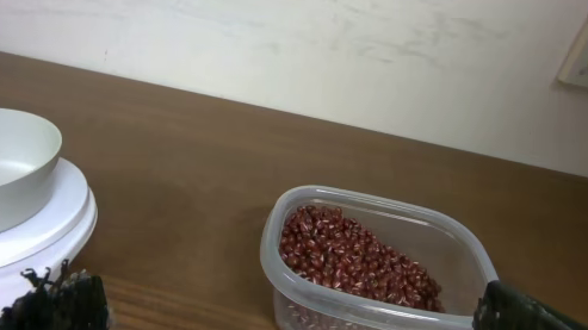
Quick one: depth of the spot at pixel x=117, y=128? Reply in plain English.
Roughly 48.4 cm.
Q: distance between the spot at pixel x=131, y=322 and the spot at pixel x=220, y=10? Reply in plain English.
44.2 cm or so.
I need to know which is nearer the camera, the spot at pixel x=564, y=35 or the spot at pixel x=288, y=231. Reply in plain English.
It's the spot at pixel x=288, y=231.
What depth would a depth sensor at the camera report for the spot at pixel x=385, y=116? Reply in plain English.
Estimated at 60.8 cm.
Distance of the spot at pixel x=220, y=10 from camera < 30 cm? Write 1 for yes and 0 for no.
0
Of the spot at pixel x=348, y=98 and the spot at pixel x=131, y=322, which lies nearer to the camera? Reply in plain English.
Going with the spot at pixel x=131, y=322.
